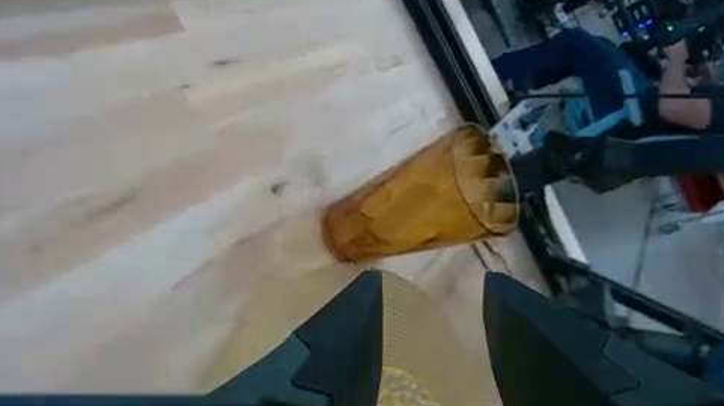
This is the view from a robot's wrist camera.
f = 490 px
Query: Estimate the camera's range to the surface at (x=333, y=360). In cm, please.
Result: 6.5
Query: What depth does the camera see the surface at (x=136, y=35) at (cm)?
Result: 37.6
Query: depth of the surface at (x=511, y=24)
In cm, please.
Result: 312.4
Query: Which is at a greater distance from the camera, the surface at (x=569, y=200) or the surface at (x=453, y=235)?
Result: surface at (x=569, y=200)
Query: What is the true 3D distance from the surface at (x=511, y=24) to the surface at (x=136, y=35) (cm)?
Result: 314.8
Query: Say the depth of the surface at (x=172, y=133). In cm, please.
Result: 37.3
